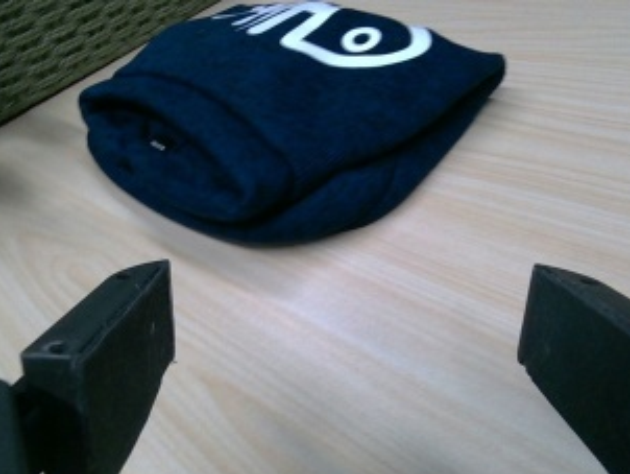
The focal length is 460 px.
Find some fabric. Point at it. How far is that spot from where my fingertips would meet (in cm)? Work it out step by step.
Where the fingertips would meet: pixel (337, 277), depth ~ 11.2 cm
Fabric: pixel (284, 109), depth ~ 20.7 cm
Ahead = object depth - fingertip depth = 20.7 - 11.2 = 9.5 cm
Right of the fingertips ~ -1.7 cm
Down from the fingertips ~ -7.1 cm
Total distance = sqrt(ahead**2 + right**2 + down**2) = sqrt(9.5**2 + (-1.7)**2 + (-7.1)**2) = 12.0 cm
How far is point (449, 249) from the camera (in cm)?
18.0
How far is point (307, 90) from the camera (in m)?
0.216
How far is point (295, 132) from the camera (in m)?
0.198
